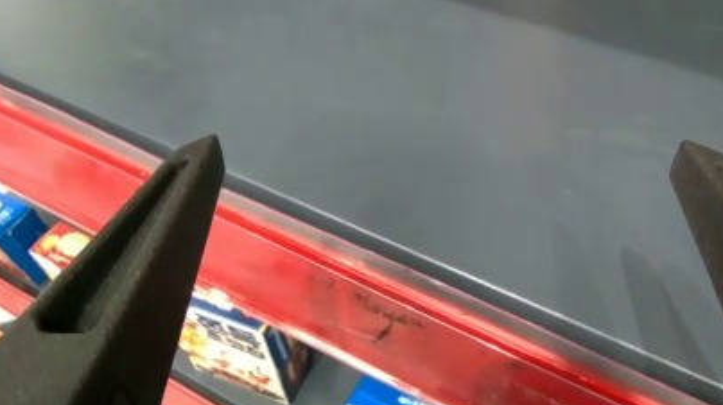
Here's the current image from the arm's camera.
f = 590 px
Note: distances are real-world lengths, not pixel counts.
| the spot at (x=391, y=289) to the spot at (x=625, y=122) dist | 10 centimetres |
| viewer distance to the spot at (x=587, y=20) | 24 centimetres |
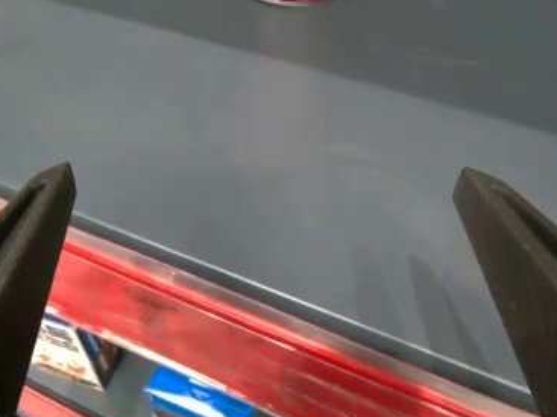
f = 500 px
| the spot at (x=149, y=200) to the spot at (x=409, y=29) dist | 18 centimetres |
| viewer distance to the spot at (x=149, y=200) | 18 centimetres |
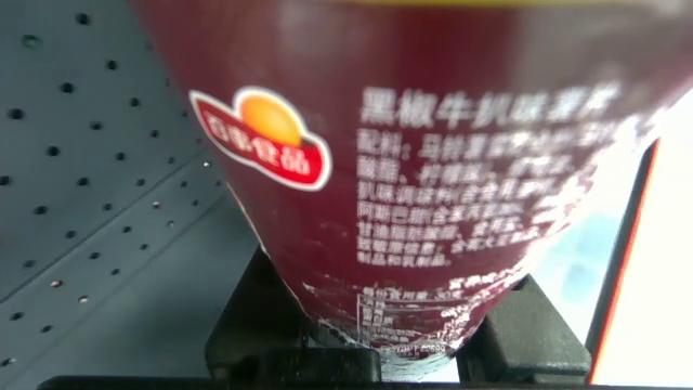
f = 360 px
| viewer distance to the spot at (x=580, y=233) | 27 centimetres |
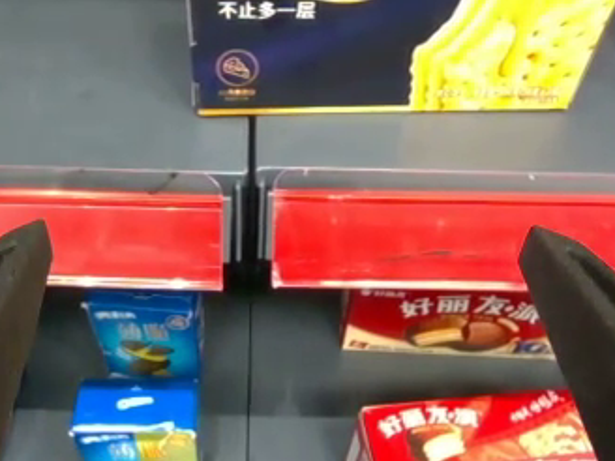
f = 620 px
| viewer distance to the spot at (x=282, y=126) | 27 centimetres |
